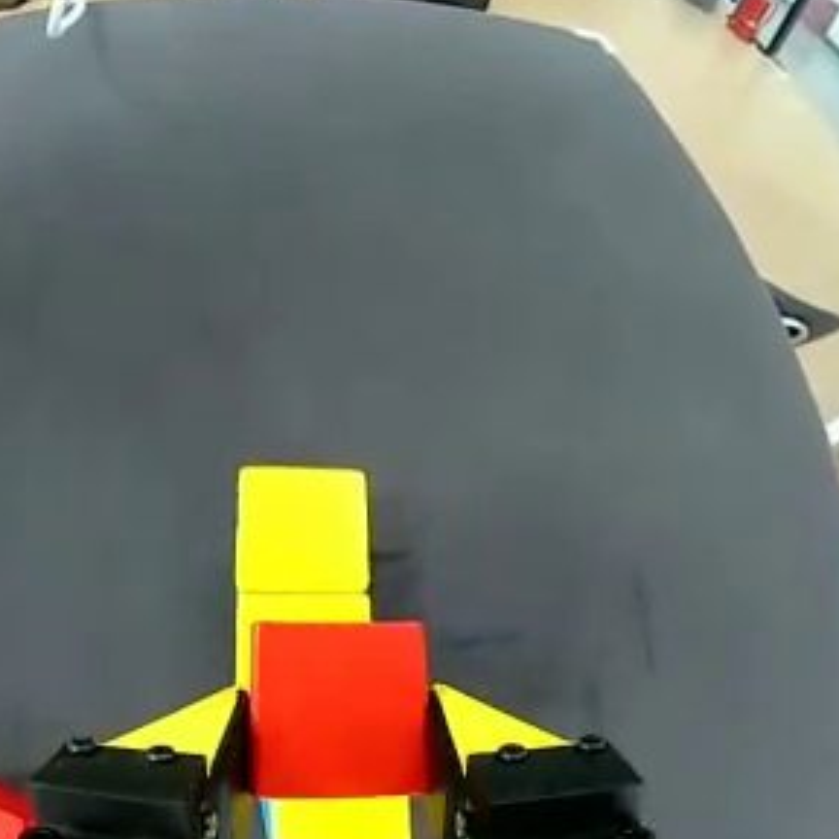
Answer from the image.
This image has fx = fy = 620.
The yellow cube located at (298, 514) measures 3.0 cm across.
